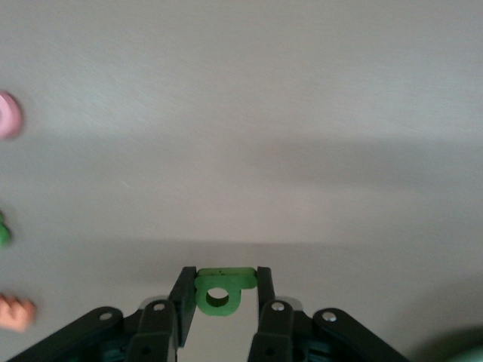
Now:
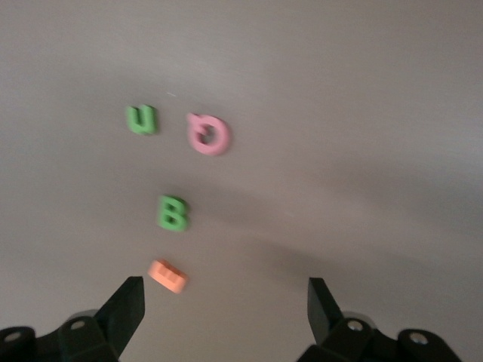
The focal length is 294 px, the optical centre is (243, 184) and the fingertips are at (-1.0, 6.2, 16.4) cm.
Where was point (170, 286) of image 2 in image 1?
[14, 326]
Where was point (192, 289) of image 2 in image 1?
[44, 320]
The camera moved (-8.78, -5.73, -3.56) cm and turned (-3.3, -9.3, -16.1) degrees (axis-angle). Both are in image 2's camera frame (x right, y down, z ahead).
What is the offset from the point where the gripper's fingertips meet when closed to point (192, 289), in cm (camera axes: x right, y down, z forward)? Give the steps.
In image 1: (44, 320)
Lens distortion: small
Without the rotation = (44, 320) rotated by (3.3, 9.3, 16.1) degrees = (86, 241)
Shift in x = 86 - 192 = -106 px
Pixels from centre = 86 - 243 = -157 px
Depth = (focal length * move right - pixels from centre * move ahead) / shift = (294 * (-8.78) - (-157) * (-3.56)) / (-106) = (-2581.32 - 558.92) / (-106) = -3140.24 / (-106) = 29.6 cm
Right of the camera ~ -5.3 cm
Down from the camera ~ 10.7 cm
Offset = (right, down, depth) - fingertips = (-5.3, 10.7, 29.6) - (-1.0, 6.2, 16.4) = (-4.3, 4.5, 13.2) cm
Between the fingers? no
